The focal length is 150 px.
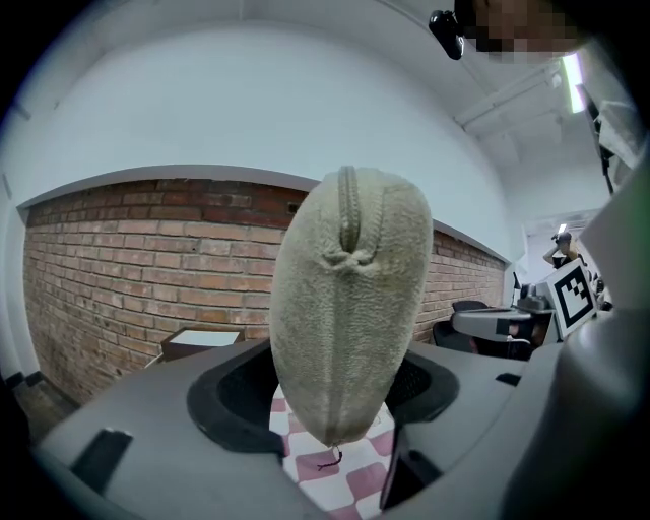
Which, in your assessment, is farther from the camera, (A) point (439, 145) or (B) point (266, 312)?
(A) point (439, 145)

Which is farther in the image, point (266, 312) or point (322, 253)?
point (266, 312)

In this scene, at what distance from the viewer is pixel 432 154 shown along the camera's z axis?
0.652 meters

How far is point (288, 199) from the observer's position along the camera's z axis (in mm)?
548

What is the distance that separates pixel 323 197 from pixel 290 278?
39 millimetres

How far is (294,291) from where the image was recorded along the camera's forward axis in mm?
68

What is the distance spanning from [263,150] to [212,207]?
266 mm

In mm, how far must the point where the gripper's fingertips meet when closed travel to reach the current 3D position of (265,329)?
492

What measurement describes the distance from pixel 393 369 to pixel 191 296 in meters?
0.614

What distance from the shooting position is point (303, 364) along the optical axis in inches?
2.82

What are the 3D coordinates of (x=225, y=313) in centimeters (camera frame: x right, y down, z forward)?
(-34.2, 17.4, 46.5)

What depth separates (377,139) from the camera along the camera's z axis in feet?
1.697

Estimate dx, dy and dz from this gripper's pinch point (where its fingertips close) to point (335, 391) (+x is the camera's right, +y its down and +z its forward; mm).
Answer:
(-2, 18, -40)

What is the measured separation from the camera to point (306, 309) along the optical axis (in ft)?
0.216

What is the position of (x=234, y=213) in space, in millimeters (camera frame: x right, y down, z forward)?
(-319, -176, 482)

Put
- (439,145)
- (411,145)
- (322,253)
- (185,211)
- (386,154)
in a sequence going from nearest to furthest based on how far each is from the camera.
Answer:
(322,253), (185,211), (386,154), (411,145), (439,145)

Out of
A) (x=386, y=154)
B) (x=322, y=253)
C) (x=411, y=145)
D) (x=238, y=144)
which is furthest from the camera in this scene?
(x=411, y=145)

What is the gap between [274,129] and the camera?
0.382m

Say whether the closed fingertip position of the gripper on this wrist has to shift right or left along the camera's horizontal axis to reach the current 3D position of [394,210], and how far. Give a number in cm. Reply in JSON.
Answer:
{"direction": "right", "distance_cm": 2.0}

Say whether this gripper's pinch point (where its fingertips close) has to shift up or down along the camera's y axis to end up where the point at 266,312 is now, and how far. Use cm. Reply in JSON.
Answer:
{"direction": "down", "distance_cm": 12.1}

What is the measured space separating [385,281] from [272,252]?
0.515 m

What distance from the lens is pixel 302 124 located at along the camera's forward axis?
0.411 metres

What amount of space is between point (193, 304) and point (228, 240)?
0.257 meters

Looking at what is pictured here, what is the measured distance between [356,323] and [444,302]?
3.799 ft

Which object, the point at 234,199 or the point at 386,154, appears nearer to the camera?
the point at 234,199

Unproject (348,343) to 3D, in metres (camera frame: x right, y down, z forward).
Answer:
(0.011, 0.036, 0.064)

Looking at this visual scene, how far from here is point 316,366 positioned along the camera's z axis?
2.74 inches
